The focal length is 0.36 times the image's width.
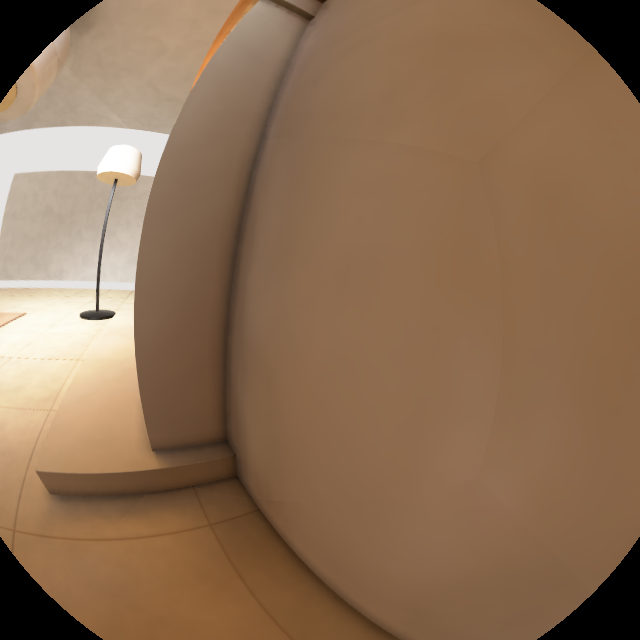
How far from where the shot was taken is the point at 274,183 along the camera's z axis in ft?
1.098

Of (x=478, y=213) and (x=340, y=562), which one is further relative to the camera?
(x=340, y=562)

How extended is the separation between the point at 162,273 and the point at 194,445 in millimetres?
403

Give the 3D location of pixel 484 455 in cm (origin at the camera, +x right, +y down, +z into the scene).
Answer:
(11.2, 9.2, 11.2)

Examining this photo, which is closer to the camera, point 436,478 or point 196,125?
point 436,478

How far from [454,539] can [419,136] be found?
0.348m

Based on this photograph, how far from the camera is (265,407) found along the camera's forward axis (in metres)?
0.338

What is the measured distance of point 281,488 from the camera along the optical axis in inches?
12.20

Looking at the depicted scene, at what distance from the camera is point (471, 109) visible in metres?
0.104

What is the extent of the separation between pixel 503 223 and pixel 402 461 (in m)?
0.194

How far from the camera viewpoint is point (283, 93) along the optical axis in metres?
0.352

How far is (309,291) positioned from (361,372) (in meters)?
0.108

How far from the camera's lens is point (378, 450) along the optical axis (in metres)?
0.180

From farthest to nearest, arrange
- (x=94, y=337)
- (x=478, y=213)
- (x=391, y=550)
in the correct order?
(x=94, y=337)
(x=391, y=550)
(x=478, y=213)

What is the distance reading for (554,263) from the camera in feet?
0.276

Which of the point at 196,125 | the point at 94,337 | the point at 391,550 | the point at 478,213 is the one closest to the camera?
the point at 478,213

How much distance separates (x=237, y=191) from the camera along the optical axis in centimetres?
40.8

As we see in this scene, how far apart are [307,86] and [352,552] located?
744 millimetres

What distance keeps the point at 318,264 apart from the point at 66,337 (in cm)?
179.7

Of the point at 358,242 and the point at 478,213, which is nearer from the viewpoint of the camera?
the point at 478,213

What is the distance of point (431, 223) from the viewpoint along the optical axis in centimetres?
14.9

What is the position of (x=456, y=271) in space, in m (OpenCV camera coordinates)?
(0.092, -0.033, 0.137)

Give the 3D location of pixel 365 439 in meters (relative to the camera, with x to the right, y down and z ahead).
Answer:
(0.042, 0.110, 0.192)
